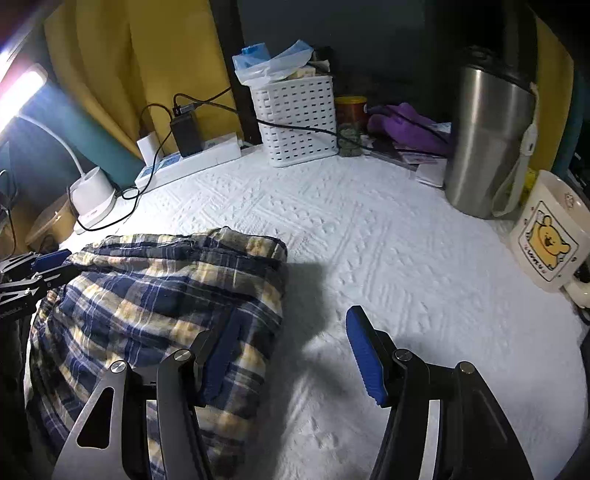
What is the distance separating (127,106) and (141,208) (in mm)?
191

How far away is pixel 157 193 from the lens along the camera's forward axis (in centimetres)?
30.5

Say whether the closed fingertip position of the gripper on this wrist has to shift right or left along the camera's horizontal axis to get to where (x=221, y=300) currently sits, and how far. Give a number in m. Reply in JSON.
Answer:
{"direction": "left", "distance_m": 0.046}

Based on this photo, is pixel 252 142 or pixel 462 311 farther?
pixel 252 142

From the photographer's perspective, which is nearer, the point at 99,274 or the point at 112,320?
the point at 112,320

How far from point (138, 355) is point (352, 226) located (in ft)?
0.662

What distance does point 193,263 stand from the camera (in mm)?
147

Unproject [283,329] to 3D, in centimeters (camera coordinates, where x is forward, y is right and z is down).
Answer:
(14.9, -0.7, 5.2)

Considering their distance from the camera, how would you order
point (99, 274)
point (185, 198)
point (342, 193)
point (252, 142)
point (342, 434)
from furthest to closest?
point (252, 142) > point (185, 198) > point (342, 193) > point (99, 274) > point (342, 434)

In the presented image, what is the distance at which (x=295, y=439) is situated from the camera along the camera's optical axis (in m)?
0.100

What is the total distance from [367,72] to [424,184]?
0.244 meters

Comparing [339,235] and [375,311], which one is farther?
[339,235]

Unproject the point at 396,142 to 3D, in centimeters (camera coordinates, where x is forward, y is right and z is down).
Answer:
(27.0, 14.6, -15.6)

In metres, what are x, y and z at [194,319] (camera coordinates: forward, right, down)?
(0.129, -0.061, 0.041)

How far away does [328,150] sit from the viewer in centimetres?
28.4

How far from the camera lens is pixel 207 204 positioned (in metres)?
0.261

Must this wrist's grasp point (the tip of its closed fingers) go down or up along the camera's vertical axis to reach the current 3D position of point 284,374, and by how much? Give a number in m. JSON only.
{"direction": "down", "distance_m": 0.040}

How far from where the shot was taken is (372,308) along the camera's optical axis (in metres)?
0.149

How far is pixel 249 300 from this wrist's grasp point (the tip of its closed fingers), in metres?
0.031

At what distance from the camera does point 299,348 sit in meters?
0.139

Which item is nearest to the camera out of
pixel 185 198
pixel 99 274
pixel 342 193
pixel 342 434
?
pixel 342 434

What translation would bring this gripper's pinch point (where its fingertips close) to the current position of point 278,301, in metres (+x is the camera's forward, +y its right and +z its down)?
(0.018, -0.010, -0.005)

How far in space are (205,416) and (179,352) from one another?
0.052 metres

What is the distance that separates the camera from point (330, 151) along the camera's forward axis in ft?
0.936

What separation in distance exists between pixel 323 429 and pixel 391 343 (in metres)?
0.072

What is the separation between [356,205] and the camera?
0.220m

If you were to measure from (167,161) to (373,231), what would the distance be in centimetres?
33.8
